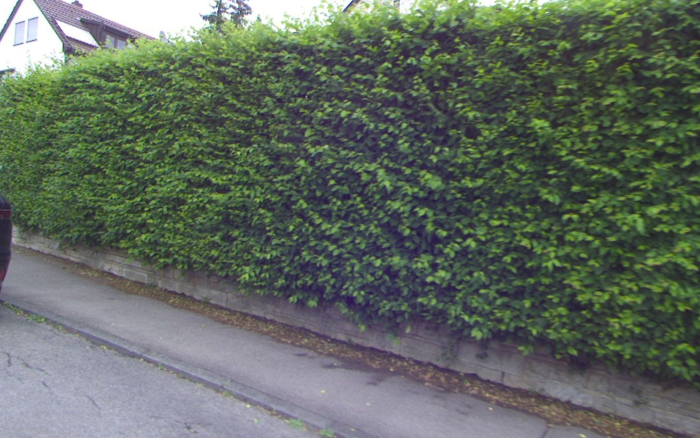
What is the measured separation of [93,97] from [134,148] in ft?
4.43

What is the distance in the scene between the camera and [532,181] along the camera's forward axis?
172 inches

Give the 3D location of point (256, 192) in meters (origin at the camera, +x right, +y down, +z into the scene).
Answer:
(-1.04, -0.28, 5.76)

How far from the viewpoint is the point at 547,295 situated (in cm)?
429

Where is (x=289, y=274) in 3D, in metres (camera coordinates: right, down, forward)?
(-0.66, 0.58, 5.70)

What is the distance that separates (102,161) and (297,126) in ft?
11.2

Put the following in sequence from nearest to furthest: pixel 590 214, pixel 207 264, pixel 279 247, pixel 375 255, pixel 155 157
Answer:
1. pixel 590 214
2. pixel 375 255
3. pixel 279 247
4. pixel 207 264
5. pixel 155 157

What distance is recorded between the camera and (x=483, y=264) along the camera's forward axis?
4548mm

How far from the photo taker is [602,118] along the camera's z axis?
406cm

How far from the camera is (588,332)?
13.5 ft

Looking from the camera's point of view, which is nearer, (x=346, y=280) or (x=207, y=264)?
(x=346, y=280)

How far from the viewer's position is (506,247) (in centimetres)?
444

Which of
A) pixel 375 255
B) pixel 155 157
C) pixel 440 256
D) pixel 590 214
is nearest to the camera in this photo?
pixel 590 214

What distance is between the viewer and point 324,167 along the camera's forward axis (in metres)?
5.13

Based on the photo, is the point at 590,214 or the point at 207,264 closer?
the point at 590,214

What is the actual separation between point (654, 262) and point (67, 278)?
7.27 m

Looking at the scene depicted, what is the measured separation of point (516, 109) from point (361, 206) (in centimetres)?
165

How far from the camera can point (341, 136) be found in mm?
5188

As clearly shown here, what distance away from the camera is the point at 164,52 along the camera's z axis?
650 centimetres

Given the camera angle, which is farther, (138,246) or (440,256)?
(138,246)

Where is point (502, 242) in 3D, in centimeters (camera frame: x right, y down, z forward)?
(128, 19, 438)

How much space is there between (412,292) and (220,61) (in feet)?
10.9

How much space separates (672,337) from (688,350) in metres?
0.26
